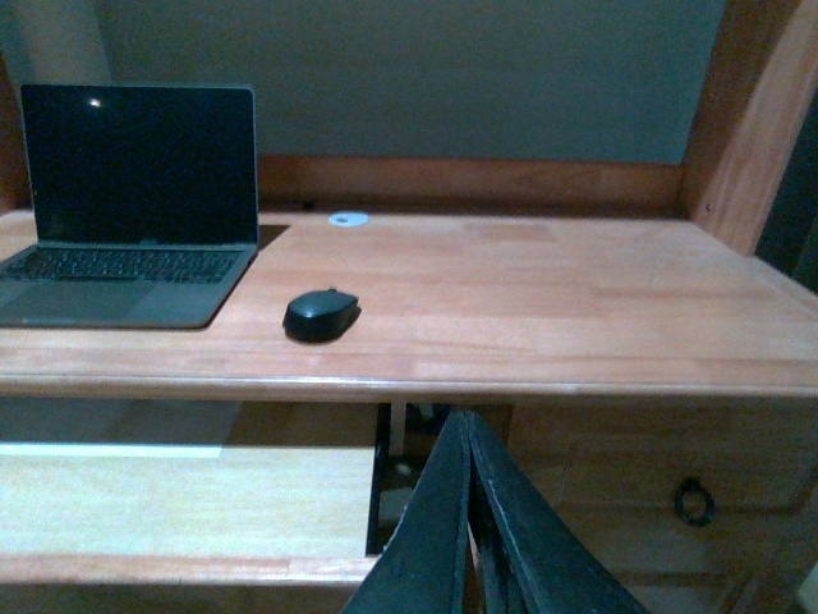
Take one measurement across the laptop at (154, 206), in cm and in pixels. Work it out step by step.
True span ~ 29.3 cm
Endpoints: (33, 205), (256, 208)
Apparent span = sqrt((256 - 33)**2 + (208 - 205)**2) = 223 px
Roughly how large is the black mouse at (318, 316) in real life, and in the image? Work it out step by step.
True span ~ 7.8 cm
Endpoints: (282, 322), (359, 310)
Apparent span = sqrt((359 - 282)**2 + (322 - 310)**2) = 78 px
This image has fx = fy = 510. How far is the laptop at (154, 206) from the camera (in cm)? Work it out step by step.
Depth = focal length * true span / apparent span = 510 * 29.3 / 223 = 67.0 cm
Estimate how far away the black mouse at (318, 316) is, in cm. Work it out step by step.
Depth = focal length * true span / apparent span = 510 * 7.8 / 78 = 51.0 cm
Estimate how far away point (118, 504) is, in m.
0.41
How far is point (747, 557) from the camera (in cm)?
56.4
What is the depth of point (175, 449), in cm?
45.9
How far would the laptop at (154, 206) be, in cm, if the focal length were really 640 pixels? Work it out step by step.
Depth = focal length * true span / apparent span = 640 * 29.3 / 223 = 84.1 cm
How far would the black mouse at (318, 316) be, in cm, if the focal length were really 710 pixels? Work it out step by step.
Depth = focal length * true span / apparent span = 710 * 7.8 / 78 = 71.0 cm
